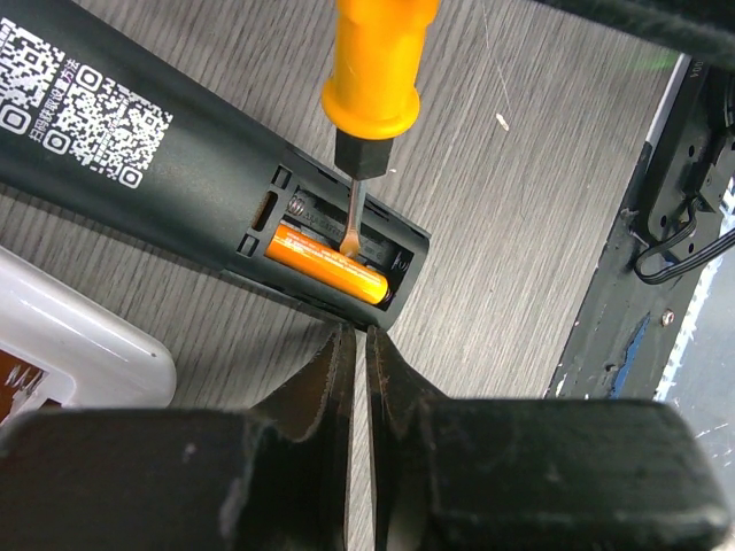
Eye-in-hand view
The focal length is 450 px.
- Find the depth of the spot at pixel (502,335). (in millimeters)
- It's about 199 millimetres away.
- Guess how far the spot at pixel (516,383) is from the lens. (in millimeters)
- That's 211 millimetres.
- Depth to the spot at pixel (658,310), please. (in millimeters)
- 266 millimetres or so.
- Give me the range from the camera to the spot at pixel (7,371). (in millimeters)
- 95 millimetres, roughly.
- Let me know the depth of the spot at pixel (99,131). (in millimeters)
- About 93 millimetres.
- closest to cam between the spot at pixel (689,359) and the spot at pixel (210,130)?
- That's the spot at pixel (210,130).
